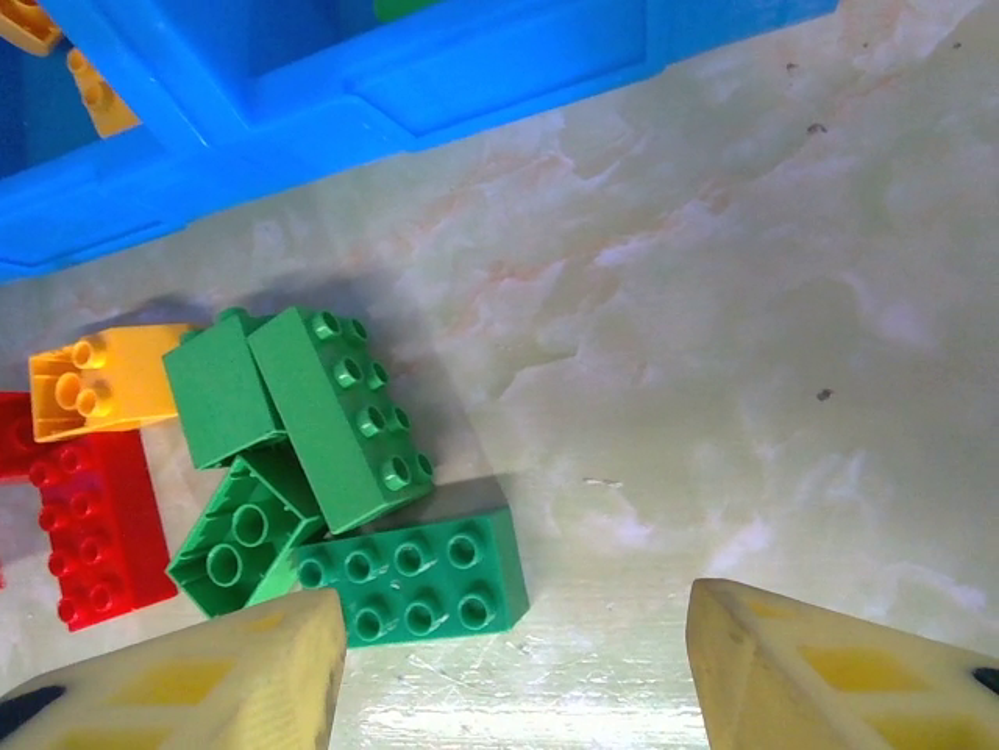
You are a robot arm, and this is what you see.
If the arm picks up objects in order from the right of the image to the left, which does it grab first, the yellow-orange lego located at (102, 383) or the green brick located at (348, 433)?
The green brick.

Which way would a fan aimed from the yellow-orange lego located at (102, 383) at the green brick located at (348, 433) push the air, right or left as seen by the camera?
Right.

